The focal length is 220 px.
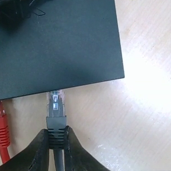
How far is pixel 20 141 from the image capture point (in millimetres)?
157

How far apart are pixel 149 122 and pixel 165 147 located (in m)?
0.024

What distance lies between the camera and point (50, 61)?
126 millimetres

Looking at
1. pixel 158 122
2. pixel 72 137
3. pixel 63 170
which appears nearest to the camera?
pixel 72 137

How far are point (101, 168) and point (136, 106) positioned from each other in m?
0.088

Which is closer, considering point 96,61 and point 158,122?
point 96,61

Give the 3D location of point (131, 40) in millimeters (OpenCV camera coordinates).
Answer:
(32, -31, 158)

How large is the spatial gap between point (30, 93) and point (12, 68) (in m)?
0.018

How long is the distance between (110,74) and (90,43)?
0.021 m

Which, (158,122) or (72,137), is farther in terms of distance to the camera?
(158,122)

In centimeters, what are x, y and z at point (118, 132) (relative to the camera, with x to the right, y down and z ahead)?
(2.4, 3.5, 16.4)

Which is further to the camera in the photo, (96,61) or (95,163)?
(96,61)

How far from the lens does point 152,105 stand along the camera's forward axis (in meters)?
0.165

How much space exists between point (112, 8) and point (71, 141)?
7.7cm

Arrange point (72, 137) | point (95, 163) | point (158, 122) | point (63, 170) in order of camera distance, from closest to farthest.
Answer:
point (95, 163), point (72, 137), point (63, 170), point (158, 122)

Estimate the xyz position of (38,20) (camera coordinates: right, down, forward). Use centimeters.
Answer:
(-2.6, -3.6, 12.3)

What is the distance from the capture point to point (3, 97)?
12.7cm

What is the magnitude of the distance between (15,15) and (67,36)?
0.031m

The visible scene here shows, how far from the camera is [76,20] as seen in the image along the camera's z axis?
0.409 feet

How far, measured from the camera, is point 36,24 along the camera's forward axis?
123 millimetres

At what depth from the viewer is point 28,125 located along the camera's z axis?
156mm

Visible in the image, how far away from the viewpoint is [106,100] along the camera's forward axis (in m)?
0.161

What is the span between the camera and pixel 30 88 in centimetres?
12.7
